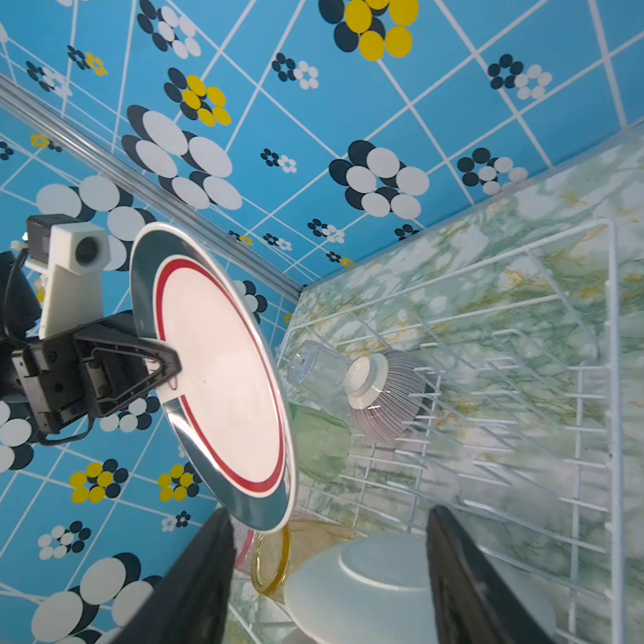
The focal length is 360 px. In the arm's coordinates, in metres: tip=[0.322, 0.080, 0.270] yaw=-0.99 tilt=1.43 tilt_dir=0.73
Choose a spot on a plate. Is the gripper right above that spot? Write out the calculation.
Plate: pixel (224, 404)
Going straight down, the gripper lands: right of the picture
Offset right in the picture ≈ -0.118 m
Offset up in the picture ≈ 0.116 m
Picture right, in the arm's axes = (cos(yaw), sin(yaw)) = (cos(-0.99), sin(-0.99)) = (0.549, -0.836)
Picture up, in the arm's axes = (-sin(yaw), cos(yaw)) = (0.836, 0.549)
Move = offset right × picture right + offset up × picture up = -0.118 × (0.549, -0.836) + 0.116 × (0.836, 0.549) = (0.032, 0.162) m
New position = tip + move = (0.322, 0.080) + (0.032, 0.162) = (0.354, 0.242) m
Distance to move = √(0.032² + 0.162²) = 0.165 m
Lined up (within 0.02 m)? 0.165 ≥ 0.02, so no
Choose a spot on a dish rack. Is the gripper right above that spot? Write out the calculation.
Dish rack: pixel (511, 452)
Going straight down, the gripper lands: right of the picture
Offset right in the picture ≈ -0.036 m
Offset up in the picture ≈ 0.147 m
Picture right, in the arm's axes = (cos(yaw), sin(yaw)) = (cos(-0.99), sin(-0.99)) = (0.549, -0.836)
Picture up, in the arm's axes = (-sin(yaw), cos(yaw)) = (0.836, 0.549)
Move = offset right × picture right + offset up × picture up = -0.036 × (0.549, -0.836) + 0.147 × (0.836, 0.549) = (0.103, 0.111) m
New position = tip + move = (0.322, 0.080) + (0.103, 0.111) = (0.425, 0.191) m
Distance to move = √(0.103² + 0.111²) = 0.151 m
Lined up (within 0.02 m)? 0.151 ≥ 0.02, so no
